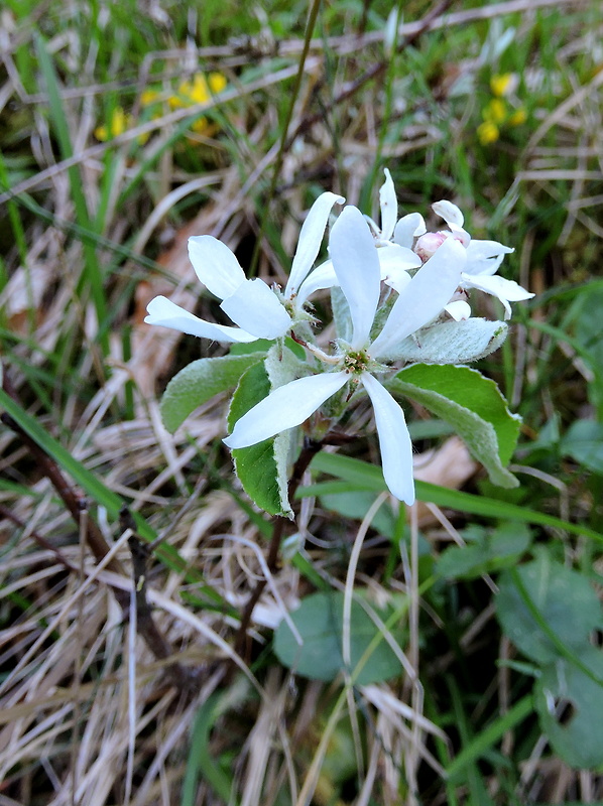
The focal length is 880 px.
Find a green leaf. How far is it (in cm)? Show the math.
Position in the image: (262, 452)
Edge pixels: (246, 372), (270, 513)
Size in the image = sqrt((270 - 246)**2 + (513 - 372)**2) = 143 px
Physical size ~ 2.2 cm
Distance from the camera = focal length * physical size / size in the image = 880 * 2.2 / 143 = 13.5 cm
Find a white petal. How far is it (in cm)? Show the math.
Position in the image: (356, 270)
Edge pixels: (348, 207), (364, 345)
Size in the image = sqrt((364 - 348)**2 + (345 - 207)**2) = 139 px
Physical size ~ 2.0 cm
Distance from the camera = focal length * physical size / size in the image = 880 * 2.0 / 139 = 12.7 cm
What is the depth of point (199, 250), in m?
0.132
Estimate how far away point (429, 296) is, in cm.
12.6
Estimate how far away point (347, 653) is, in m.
0.198
